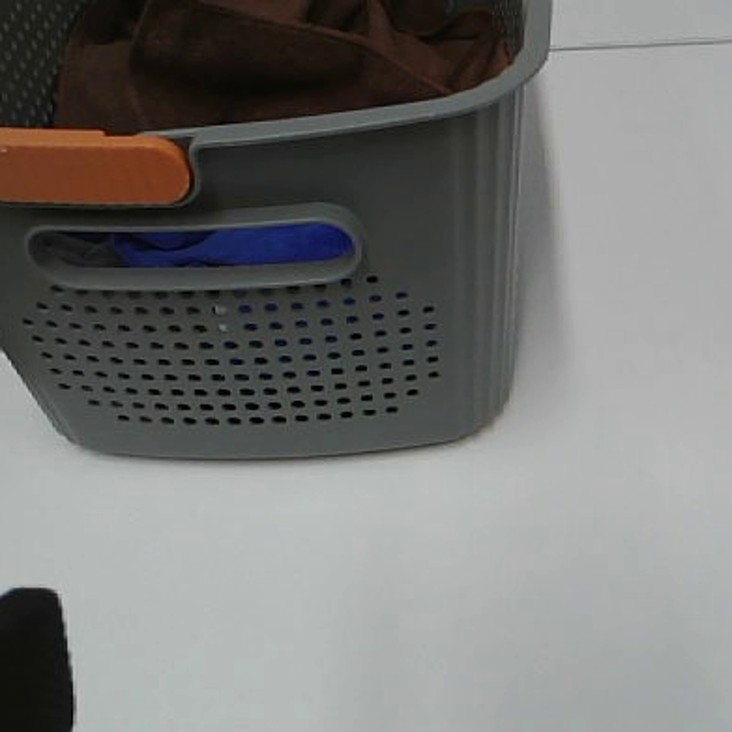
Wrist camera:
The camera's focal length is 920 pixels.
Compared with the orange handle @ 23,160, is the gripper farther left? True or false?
false
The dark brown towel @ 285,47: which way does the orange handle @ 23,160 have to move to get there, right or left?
right
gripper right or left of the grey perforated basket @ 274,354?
right
